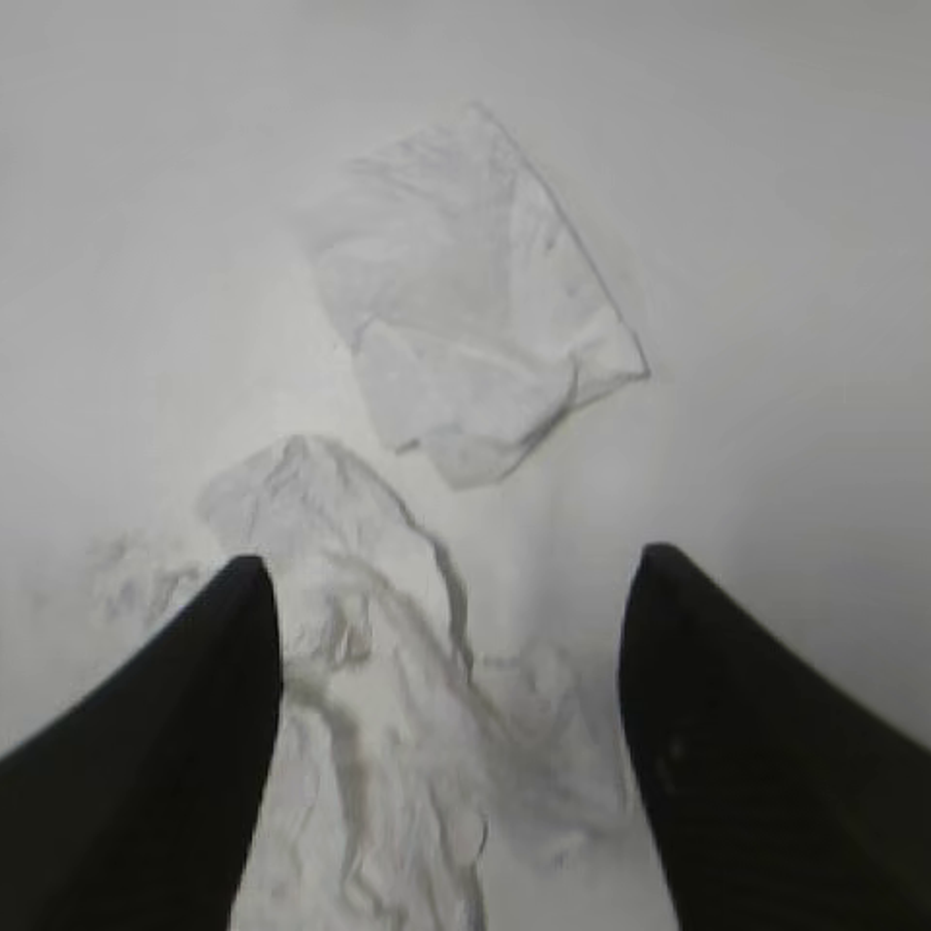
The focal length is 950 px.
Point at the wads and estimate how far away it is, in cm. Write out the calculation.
Location: (441, 371)
Opposite edges: (372, 157), (542, 442)
Span in pixels = √((542 − 372)² + (442 − 157)²) = 332 px
Real span ≈ 9.4 cm
Distance from the camera = focal length × real span / span in pixels = 950 × 9.4 / 332 = 26.9 cm
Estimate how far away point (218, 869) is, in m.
0.10
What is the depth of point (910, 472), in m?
0.25
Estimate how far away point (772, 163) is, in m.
0.26
